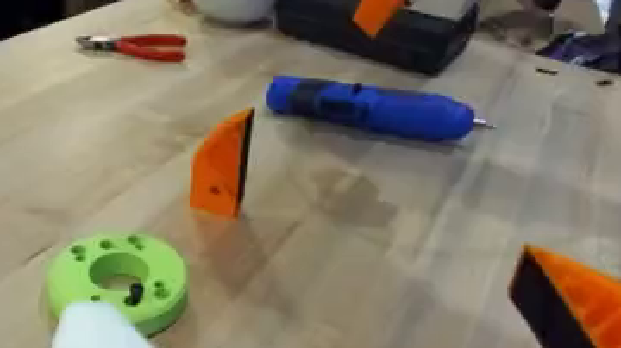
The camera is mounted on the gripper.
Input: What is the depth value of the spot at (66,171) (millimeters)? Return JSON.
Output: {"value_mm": 511}
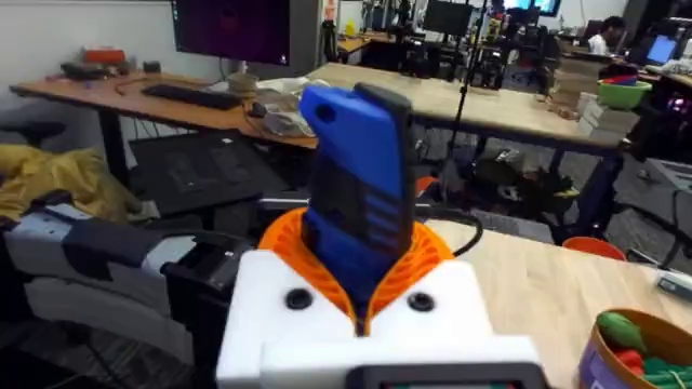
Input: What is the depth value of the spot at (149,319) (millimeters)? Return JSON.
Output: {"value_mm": 373}
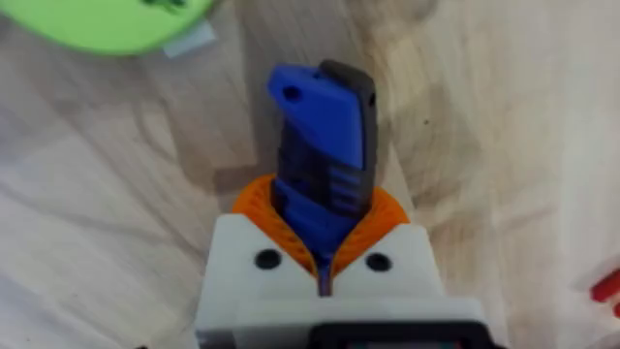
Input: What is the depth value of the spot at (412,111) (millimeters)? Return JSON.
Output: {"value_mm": 188}
